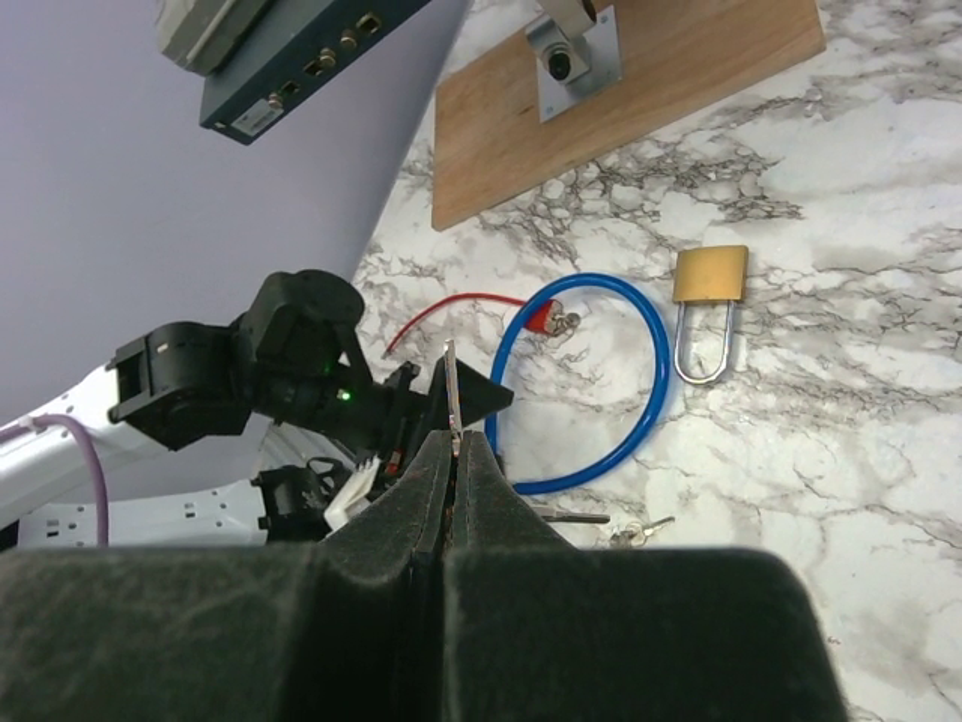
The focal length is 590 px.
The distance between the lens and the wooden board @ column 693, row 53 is 541 millimeters.
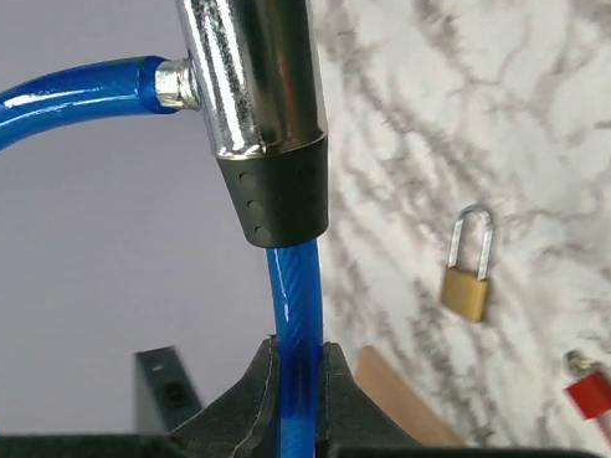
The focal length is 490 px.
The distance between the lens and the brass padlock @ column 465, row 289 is 502 millimeters.
